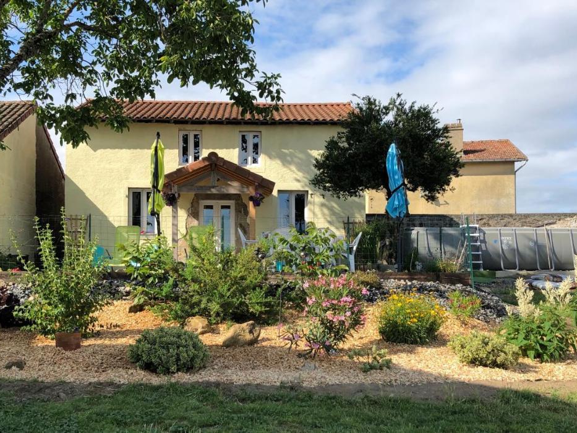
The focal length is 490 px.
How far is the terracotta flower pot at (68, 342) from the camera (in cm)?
653.5
